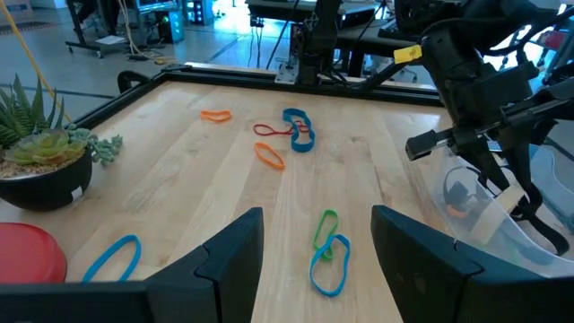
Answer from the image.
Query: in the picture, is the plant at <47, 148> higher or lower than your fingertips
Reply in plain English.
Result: The plant at <47, 148> is higher in the picture.
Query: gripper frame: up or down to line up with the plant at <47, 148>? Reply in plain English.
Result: The gripper should go down.
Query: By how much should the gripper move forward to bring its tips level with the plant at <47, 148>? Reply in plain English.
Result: I'd say 19.5 cm.
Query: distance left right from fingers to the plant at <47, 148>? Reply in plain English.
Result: Roughly 26.8 cm left for the plant at <47, 148>.
